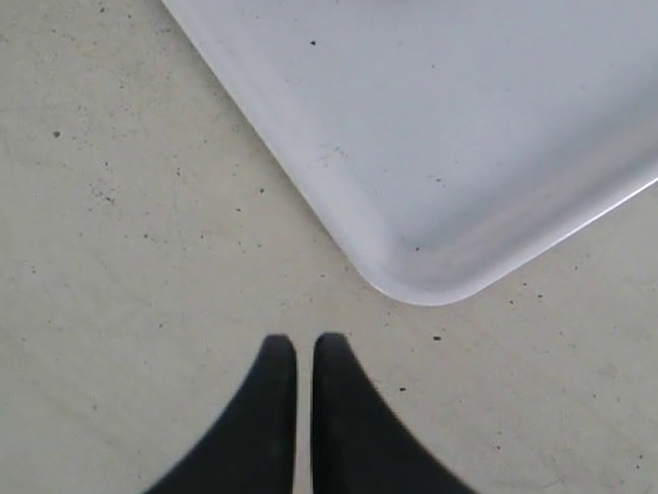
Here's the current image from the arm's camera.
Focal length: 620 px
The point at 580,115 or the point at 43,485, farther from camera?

the point at 43,485

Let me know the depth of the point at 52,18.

24.4 cm

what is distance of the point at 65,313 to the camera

26.8 cm

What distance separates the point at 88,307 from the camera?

26.6 cm

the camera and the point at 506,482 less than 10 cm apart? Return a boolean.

false

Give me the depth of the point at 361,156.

23.7 cm

